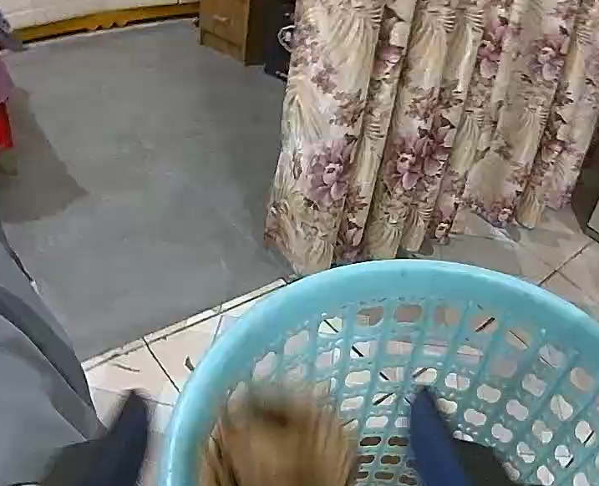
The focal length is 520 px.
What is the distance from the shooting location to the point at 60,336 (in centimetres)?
30.5

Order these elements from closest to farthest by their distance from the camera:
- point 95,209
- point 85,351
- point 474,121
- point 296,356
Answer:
point 296,356 → point 85,351 → point 474,121 → point 95,209

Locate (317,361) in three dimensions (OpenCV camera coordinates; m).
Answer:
(0.010, 0.063, 0.274)

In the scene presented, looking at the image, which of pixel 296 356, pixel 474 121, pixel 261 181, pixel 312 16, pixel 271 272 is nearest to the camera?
pixel 296 356

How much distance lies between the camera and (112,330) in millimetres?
850

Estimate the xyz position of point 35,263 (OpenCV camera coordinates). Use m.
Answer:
(-0.536, 0.037, 0.954)

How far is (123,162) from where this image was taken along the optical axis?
1.305 m

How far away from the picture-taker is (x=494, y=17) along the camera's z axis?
778 millimetres

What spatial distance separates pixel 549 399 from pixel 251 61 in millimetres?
1955

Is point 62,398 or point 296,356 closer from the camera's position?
point 62,398

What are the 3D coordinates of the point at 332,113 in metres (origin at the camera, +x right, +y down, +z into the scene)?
(0.049, -0.186, 0.729)

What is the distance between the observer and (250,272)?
1.021 meters

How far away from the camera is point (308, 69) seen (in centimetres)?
73.5

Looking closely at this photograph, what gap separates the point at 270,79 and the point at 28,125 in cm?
91.2

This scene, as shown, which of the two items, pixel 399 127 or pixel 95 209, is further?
pixel 95 209

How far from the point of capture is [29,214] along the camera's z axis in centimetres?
108.2

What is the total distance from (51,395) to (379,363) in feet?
0.602

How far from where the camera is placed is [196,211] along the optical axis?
3.824 ft

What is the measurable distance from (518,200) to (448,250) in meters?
0.205

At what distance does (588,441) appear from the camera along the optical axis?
0.247 meters

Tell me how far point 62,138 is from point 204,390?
1406 millimetres

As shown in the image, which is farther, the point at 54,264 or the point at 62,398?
the point at 54,264

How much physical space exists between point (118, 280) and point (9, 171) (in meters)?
0.561
